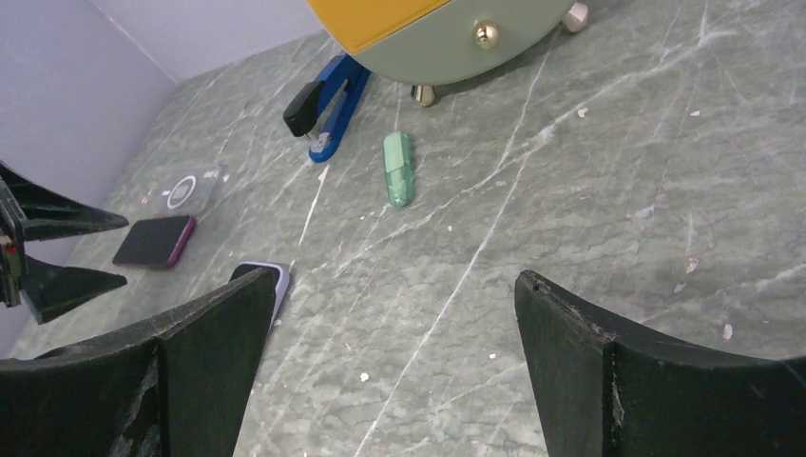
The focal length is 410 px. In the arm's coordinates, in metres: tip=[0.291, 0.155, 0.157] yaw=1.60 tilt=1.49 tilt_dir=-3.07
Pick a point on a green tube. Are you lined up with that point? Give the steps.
Green tube: pixel (395, 142)
Where the gripper would land if lowered vertically: (514, 376)
Gap right in the picture ≈ -0.077 m
Gap up in the picture ≈ 0.224 m
Picture right, in the arm's axes = (cos(yaw), sin(yaw)) = (cos(1.60), sin(1.60)) = (-0.029, 1.000)
Picture up, in the arm's axes = (-sin(yaw), cos(yaw)) = (-1.000, -0.029)
Move = gap right × picture right + gap up × picture up = -0.077 × (-0.029, 1.000) + 0.224 × (-1.000, -0.029) = (-0.222, -0.083) m
Goal = tip + move = (0.291, 0.155) + (-0.222, -0.083) = (0.069, 0.072) m
Distance to move = √((-0.222)² + (-0.083)²) = 0.237 m
Lined up (within 0.02 m)? 0.237 ≥ 0.02, so no
